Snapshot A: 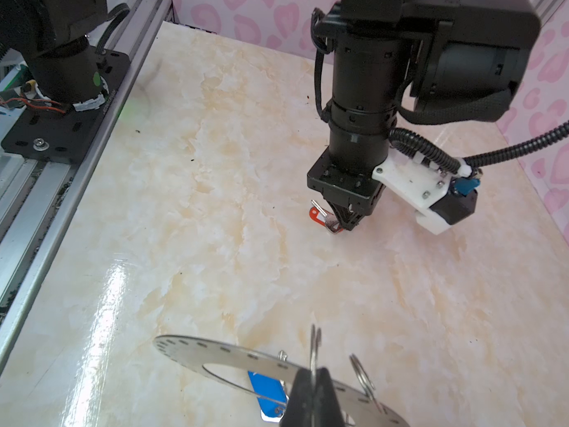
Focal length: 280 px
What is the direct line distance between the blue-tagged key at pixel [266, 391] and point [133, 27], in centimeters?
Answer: It comes to 55.7 centimeters.
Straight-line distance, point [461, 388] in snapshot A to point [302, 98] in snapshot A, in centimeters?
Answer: Around 44.7 centimeters, point to point.
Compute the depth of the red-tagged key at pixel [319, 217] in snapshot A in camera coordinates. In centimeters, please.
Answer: 35.2 centimeters.
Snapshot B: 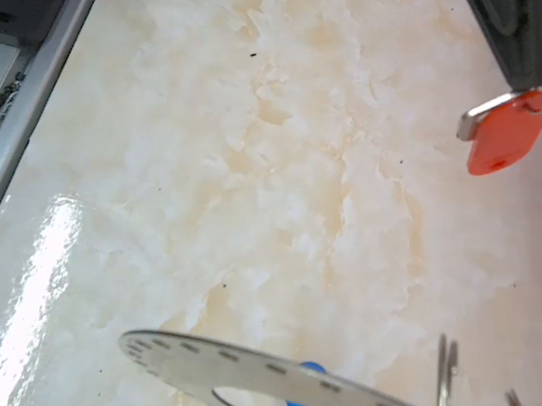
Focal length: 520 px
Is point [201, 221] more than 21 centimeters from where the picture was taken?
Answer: Yes
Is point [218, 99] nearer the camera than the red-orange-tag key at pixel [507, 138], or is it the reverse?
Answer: The nearer one is the red-orange-tag key at pixel [507, 138].
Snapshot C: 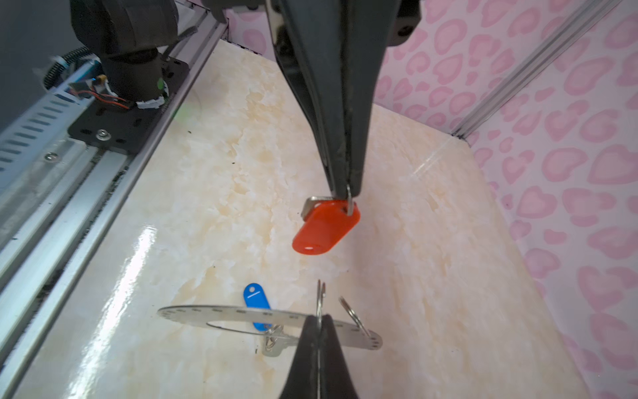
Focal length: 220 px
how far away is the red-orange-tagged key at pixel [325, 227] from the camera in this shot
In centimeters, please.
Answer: Approximately 10.1 centimeters.
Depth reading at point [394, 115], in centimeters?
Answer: About 58.5 centimeters.
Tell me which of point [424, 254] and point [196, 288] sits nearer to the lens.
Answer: Point [196, 288], I think.
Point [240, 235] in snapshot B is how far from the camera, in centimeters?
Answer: 30.9 centimeters.
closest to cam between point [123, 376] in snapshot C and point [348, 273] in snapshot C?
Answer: The nearer one is point [123, 376] in snapshot C.
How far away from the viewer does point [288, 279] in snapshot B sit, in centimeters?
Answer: Depth: 30.1 centimeters.
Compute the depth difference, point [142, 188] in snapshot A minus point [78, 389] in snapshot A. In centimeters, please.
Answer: Point [142, 188] in snapshot A is 10.8 centimeters farther back.
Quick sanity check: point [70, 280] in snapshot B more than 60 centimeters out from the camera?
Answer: No
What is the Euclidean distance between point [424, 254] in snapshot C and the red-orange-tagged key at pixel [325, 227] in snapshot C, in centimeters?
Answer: About 33.8 centimeters.
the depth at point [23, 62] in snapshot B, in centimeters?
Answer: Roughly 35.2 centimeters.
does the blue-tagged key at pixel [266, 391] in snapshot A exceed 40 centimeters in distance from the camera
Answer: No
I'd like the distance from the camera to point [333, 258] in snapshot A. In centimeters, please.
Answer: Its depth is about 32.7 centimeters.
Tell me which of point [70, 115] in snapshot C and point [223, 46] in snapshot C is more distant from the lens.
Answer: My answer is point [223, 46] in snapshot C.
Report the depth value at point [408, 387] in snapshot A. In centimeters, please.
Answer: I'd say 26.1 centimeters.
